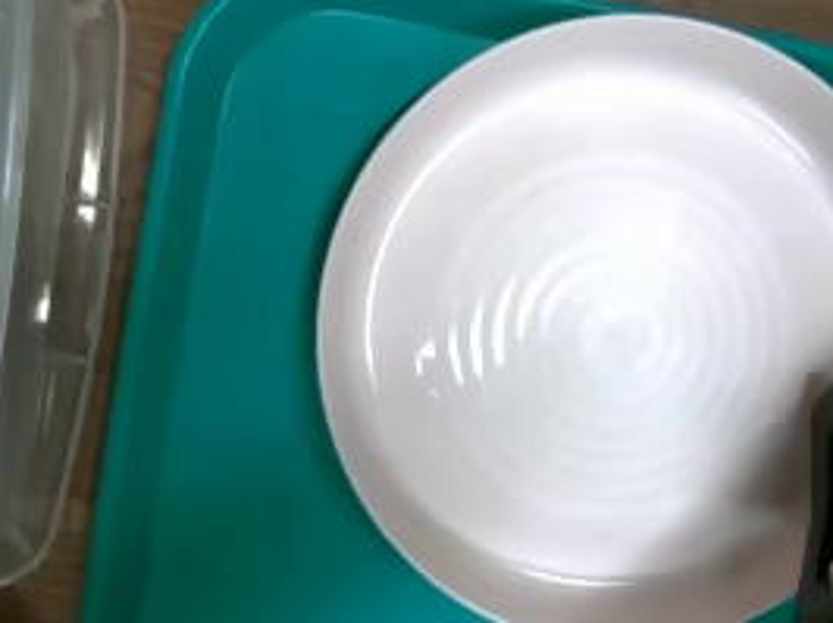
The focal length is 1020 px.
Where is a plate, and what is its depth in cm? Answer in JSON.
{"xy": [631, 248], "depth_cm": 31.4}
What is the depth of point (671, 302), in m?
0.316
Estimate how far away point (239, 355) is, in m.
0.313
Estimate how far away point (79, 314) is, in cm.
30.7
